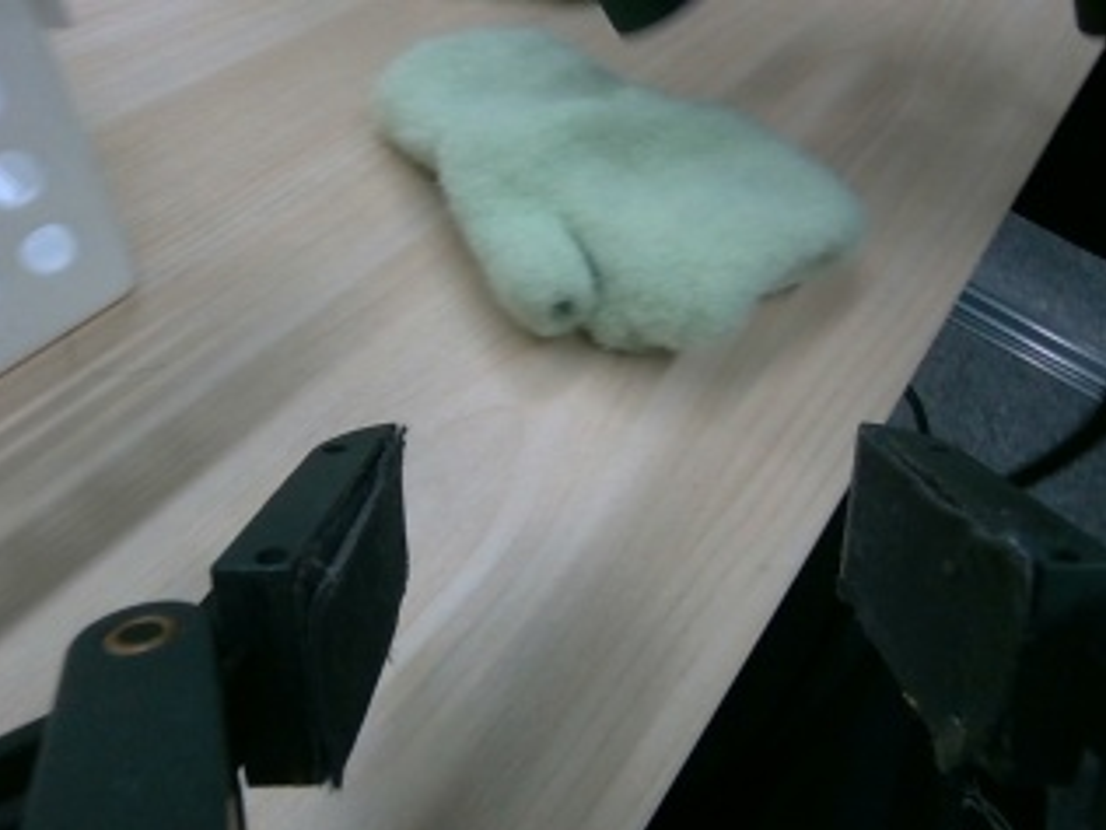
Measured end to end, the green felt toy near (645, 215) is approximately 10.8 cm.
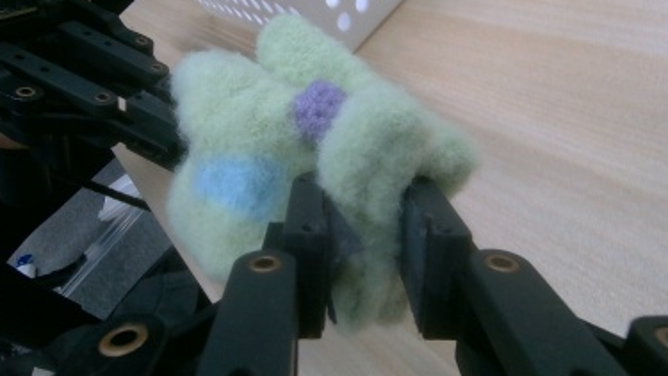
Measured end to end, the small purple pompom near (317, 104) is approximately 1.5 cm.
